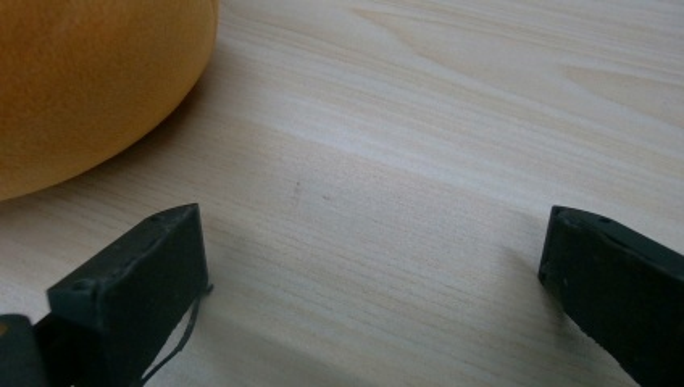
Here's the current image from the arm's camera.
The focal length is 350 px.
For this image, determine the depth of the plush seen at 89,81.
7.7 centimetres
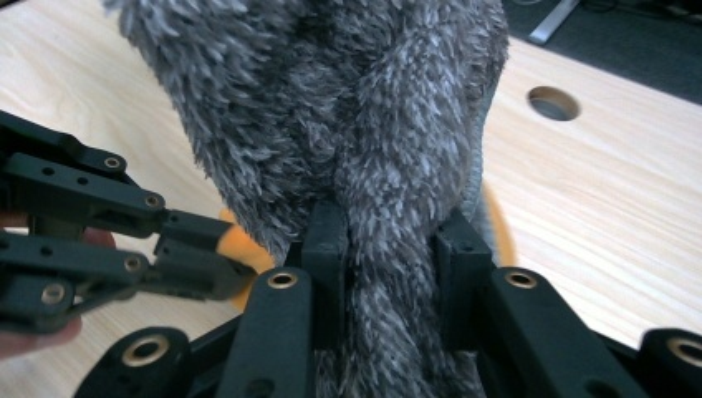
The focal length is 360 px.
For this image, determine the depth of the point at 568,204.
28.0 centimetres
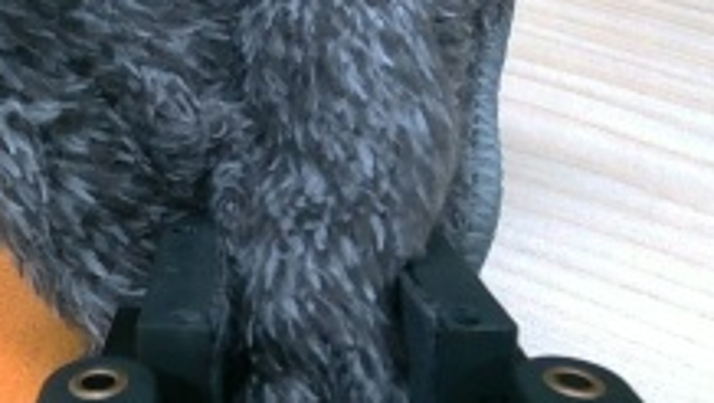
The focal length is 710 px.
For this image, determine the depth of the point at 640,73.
25.1 centimetres
